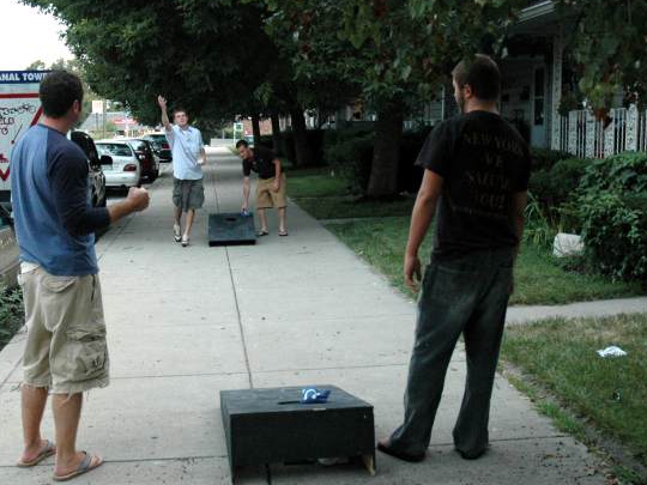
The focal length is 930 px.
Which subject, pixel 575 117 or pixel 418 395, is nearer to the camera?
pixel 418 395

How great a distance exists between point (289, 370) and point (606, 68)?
377 centimetres

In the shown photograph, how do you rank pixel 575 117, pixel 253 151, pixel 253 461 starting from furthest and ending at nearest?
1. pixel 575 117
2. pixel 253 151
3. pixel 253 461

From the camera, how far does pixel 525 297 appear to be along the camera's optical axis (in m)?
8.47

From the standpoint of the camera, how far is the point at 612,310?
26.2 ft

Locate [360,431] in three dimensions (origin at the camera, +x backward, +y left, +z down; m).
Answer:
(-4.45, -0.17, 0.90)

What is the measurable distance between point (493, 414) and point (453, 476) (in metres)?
1.00

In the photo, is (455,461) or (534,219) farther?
(534,219)

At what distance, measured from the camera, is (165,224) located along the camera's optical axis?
16274 millimetres

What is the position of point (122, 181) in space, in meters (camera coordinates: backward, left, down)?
(-24.93, 5.42, -1.65)

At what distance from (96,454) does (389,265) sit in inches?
246

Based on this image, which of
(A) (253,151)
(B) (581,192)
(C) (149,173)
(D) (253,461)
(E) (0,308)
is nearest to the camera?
(D) (253,461)

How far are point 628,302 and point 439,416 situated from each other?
3508 millimetres

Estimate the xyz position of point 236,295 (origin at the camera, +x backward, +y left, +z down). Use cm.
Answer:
(-934, 87, 53)

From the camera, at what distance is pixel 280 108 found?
23893mm

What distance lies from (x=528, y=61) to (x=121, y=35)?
10.2 m

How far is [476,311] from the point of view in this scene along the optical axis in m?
4.51

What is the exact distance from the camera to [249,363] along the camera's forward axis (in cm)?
669

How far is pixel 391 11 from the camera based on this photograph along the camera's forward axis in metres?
4.71

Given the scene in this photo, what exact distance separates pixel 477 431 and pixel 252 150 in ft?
32.0

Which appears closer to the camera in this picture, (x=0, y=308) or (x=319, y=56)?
(x=0, y=308)

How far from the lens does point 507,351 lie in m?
6.70

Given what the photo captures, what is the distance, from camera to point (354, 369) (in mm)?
6496
